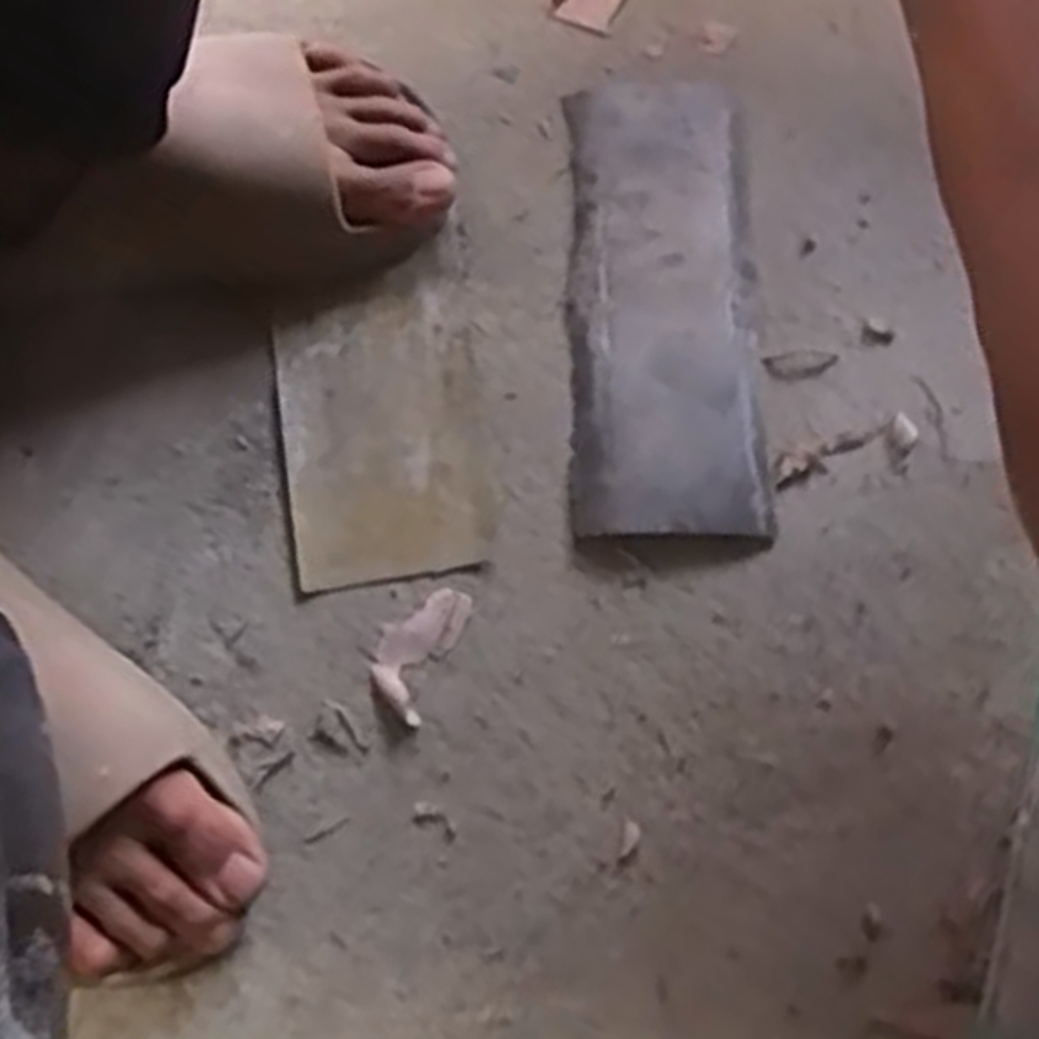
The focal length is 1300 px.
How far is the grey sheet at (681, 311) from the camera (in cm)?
61.2
